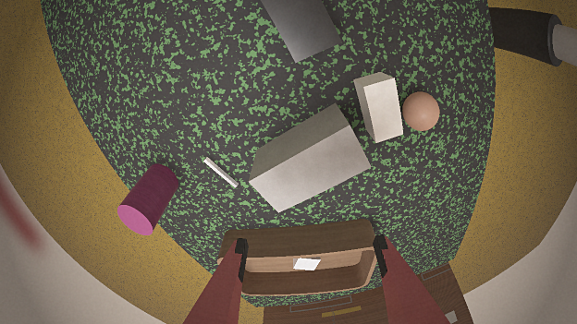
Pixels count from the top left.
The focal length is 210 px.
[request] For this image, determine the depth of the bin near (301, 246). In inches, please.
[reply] 10.5 inches
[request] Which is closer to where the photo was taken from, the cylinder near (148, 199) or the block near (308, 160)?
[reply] the block
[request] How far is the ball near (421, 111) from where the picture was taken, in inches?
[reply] 6.6 inches
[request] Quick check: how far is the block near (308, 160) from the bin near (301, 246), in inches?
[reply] 5.8 inches
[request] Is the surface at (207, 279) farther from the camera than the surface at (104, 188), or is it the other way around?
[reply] the surface at (207, 279)
